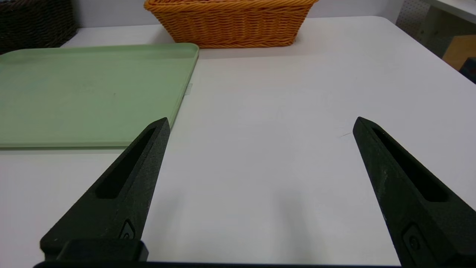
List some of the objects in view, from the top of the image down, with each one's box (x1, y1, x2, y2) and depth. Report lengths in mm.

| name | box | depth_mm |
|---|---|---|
| orange wicker basket | [144, 0, 318, 48] | 409 |
| dark brown wicker basket | [0, 0, 78, 54] | 429 |
| green tray | [0, 43, 199, 148] | 347 |
| black object | [35, 117, 476, 268] | 66 |

